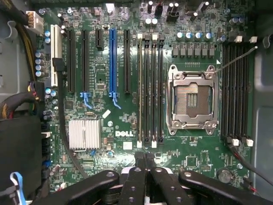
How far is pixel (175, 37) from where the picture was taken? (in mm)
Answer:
~244 mm
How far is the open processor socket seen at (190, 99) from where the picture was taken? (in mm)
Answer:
~247 mm
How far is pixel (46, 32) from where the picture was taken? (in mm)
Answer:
~239 mm
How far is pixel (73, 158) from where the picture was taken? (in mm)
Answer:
~245 mm
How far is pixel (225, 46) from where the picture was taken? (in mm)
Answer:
~240 mm
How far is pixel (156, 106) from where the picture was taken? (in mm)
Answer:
~248 mm
